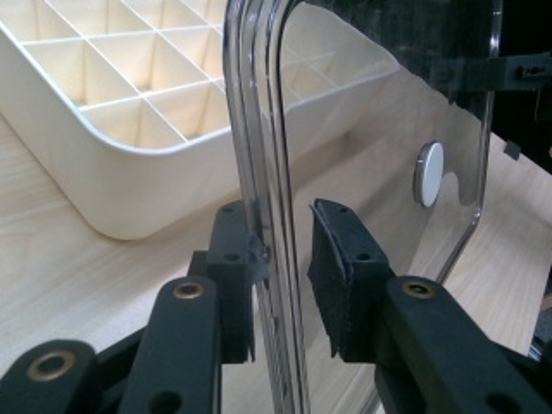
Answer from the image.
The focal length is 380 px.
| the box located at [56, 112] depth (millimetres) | 162 |
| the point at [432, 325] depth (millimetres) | 63 |
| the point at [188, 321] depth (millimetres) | 62 |
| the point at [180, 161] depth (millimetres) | 172 |
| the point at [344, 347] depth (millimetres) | 82 |
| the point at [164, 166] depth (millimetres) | 167 |
